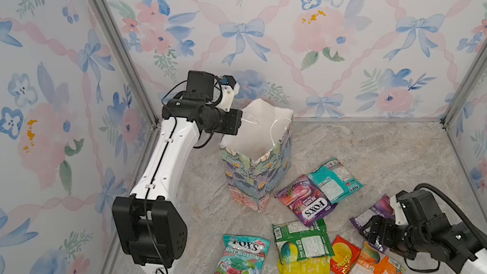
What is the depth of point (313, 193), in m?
0.994
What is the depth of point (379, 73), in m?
1.110
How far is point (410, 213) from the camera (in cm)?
62.6
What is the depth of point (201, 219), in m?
0.960
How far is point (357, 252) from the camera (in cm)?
88.3
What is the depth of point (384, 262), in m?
0.846
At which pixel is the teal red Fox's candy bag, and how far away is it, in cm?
(242, 261), 84.5 cm
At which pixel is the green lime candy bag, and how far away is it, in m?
(296, 241), 0.878 m
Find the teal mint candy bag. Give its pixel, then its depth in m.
(334, 179), 1.025 m
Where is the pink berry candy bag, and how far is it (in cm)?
(302, 197), 97.6 cm
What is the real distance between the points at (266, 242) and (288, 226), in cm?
7.8
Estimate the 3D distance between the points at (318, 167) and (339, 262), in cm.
33.3
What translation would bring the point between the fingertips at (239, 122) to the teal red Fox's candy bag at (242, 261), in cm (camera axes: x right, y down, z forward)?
1.1, 38.4, -3.4
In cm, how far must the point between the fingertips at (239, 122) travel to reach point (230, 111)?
10.5
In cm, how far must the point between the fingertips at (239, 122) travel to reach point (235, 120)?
11.0
